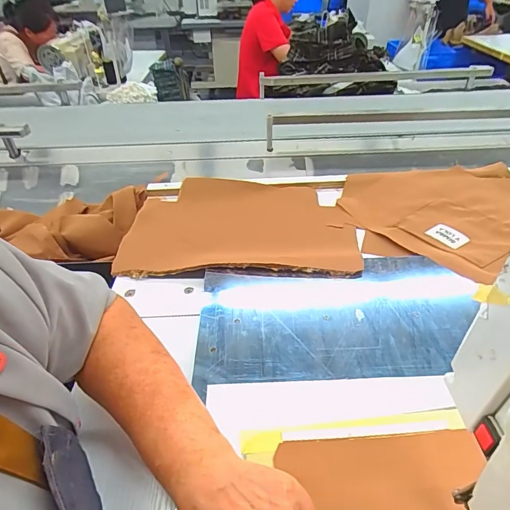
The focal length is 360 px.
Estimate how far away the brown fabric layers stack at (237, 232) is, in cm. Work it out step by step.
Edges: (112, 262), (363, 259)
Physical span: about 47.1 cm
Span in the image = sqrt((363 - 112)^2 + (262 - 259)^2) = 251 px
Depth = focal length * physical span / span in the image = 360 * 47.1 / 251 = 67.6 cm
